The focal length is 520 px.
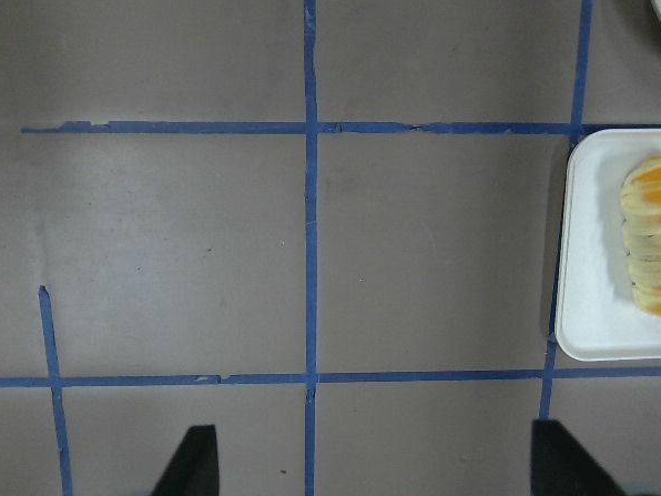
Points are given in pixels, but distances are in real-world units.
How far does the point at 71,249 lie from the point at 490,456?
18.23 inches

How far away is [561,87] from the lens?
0.457 metres

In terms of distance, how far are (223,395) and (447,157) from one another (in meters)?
0.314

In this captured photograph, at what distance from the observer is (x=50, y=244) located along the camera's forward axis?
46.8 cm

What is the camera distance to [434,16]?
0.439 metres

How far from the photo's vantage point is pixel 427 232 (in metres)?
0.482

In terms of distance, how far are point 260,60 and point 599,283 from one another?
0.379 m

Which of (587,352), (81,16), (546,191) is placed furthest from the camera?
(587,352)

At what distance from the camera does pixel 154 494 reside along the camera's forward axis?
0.368 ft

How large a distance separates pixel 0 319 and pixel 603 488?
0.523m

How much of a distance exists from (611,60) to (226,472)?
537 mm

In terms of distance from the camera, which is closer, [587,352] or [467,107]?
[467,107]

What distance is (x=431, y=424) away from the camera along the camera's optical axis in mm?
527

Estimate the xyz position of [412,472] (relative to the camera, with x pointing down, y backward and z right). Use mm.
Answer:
(234, -539, 85)

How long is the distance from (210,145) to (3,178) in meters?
0.183

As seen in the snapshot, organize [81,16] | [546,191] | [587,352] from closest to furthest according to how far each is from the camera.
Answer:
[81,16], [546,191], [587,352]

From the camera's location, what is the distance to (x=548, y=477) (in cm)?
13.3

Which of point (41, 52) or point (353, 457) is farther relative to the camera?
point (353, 457)

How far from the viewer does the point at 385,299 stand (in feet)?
1.623

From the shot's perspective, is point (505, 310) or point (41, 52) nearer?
point (41, 52)

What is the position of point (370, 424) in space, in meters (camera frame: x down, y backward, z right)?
(0.179, -0.524, 0.041)

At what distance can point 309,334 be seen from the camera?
1.637 feet

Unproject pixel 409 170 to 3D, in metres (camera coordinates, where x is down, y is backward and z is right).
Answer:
(-0.070, -0.468, 0.072)
